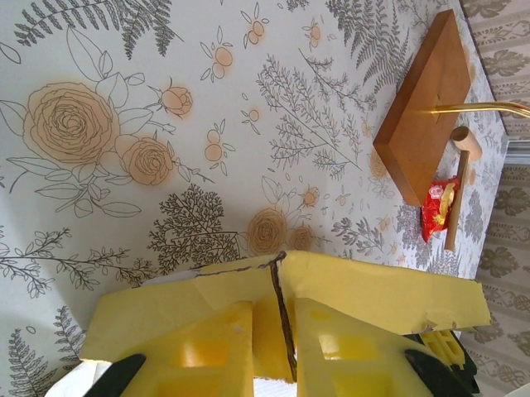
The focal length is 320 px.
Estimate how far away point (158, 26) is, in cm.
17.6
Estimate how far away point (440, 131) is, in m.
0.41
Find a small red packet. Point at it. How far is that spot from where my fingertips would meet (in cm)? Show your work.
Where the fingertips would meet: pixel (274, 316), depth ≈ 9.4 cm
Small red packet: pixel (440, 196), depth ≈ 42.2 cm
Ahead = object depth - fingertip depth = 42.2 - 9.4 = 32.8 cm
Right of the fingertips ≈ 22.6 cm
Down from the fingertips ≈ -3.8 cm
Distance = sqrt(ahead^2 + right^2 + down^2) = sqrt(32.8^2 + 22.6^2 + (-3.8)^2) = 40.0 cm
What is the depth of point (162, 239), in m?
0.19
